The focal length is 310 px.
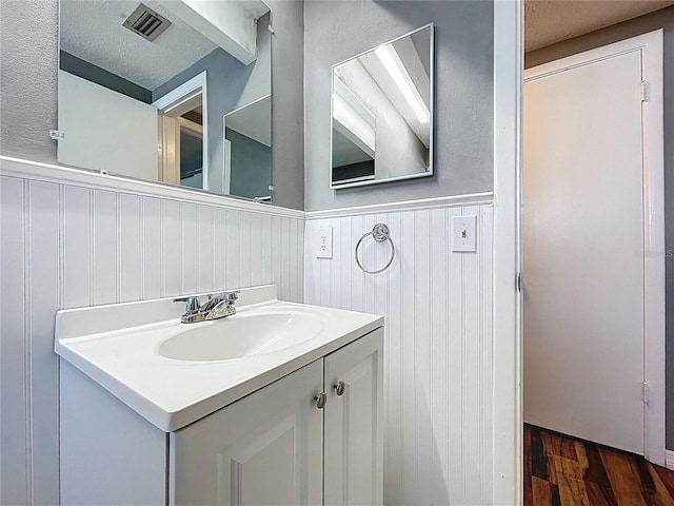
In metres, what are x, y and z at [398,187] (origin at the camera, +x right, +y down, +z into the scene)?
(0.22, -0.24, 1.12)

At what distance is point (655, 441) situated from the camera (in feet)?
4.75

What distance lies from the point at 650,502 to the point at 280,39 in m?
2.39

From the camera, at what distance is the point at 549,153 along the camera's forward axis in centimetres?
169

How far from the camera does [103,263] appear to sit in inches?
29.1

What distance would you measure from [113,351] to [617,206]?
6.81 ft

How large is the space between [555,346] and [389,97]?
157 centimetres

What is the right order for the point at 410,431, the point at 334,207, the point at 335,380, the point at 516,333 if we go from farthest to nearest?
the point at 334,207, the point at 410,431, the point at 516,333, the point at 335,380

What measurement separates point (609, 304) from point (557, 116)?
1.02 m

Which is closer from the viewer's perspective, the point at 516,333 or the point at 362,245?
the point at 516,333

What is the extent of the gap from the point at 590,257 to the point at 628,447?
3.09 feet

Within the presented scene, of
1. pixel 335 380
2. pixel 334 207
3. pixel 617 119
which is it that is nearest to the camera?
pixel 335 380

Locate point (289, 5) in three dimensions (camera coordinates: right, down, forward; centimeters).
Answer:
(-20, -105, 132)

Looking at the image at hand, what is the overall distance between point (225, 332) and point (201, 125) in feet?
2.14

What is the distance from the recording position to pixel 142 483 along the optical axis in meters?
0.42

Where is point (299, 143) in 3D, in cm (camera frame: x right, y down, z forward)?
(-16, -48, 136)

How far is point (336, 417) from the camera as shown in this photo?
67cm

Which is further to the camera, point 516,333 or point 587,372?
point 587,372

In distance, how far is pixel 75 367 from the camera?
598 millimetres

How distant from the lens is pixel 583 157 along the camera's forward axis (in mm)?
1603

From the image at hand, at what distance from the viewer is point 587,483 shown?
1337 millimetres

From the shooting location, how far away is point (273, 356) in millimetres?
562

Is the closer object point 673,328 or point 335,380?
point 335,380
